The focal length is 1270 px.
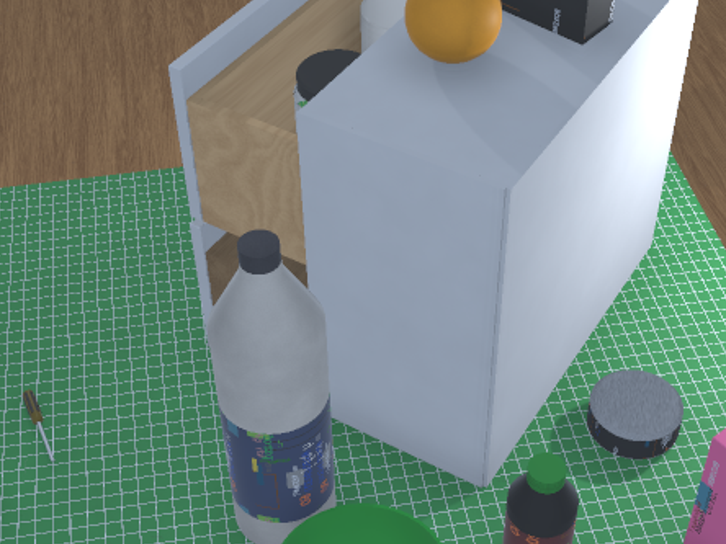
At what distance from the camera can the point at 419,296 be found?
3.282 ft

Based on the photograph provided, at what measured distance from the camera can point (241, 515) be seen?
1.06 meters

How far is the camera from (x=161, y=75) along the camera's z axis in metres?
2.91

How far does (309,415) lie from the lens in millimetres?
969

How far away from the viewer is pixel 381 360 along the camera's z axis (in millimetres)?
1080

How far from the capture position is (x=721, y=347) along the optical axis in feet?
4.04

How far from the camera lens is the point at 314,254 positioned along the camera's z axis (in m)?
1.04
